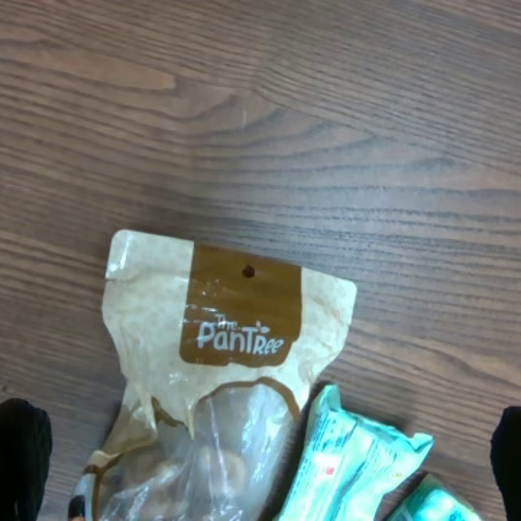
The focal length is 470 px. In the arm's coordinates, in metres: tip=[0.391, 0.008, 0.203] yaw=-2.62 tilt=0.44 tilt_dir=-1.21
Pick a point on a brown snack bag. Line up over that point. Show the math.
Brown snack bag: pixel (229, 326)
Going straight down, the gripper lands at: (242, 319)
Gap right in the picture ≈ -0.008 m
Gap up in the picture ≈ -0.004 m
Picture right, in the arm's axes = (cos(yaw), sin(yaw)) = (cos(-2.62), sin(-2.62)) = (-0.867, -0.498)
Picture up, in the arm's axes = (-sin(yaw), cos(yaw)) = (0.498, -0.867)
Move = gap right × picture right + gap up × picture up = -0.008 × (-0.867, -0.498) + (-0.004) × (0.498, -0.867) = (0.005, 0.007) m
Target = tip + move = (0.391, 0.008) + (0.005, 0.007) = (0.396, 0.015) m
Length of the move = √(0.005² + 0.007²) = 0.009 m
Lined up before moving (within 0.02 m)? 0.009 < 0.02, so yes
